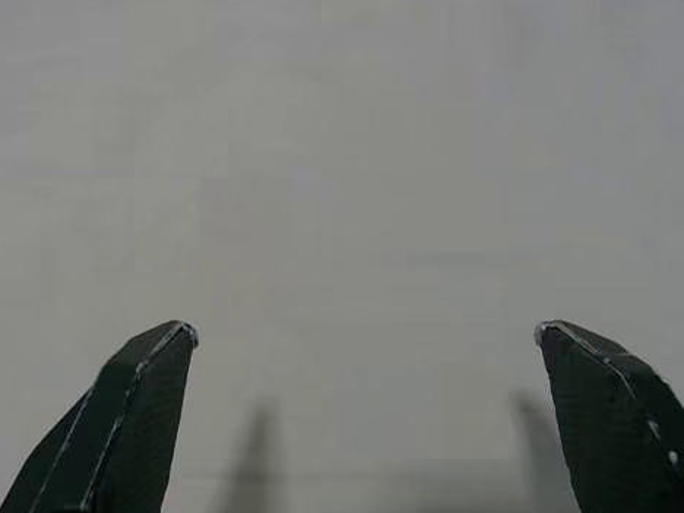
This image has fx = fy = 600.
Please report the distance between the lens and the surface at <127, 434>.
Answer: 7.6 cm.
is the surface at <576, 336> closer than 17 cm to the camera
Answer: Yes.
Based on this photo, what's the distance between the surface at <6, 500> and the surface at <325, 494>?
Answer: 9.9 cm.
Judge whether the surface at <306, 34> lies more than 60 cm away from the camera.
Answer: No.
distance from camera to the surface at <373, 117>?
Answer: 24.3 cm.
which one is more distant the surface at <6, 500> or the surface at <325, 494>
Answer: The surface at <325, 494>.
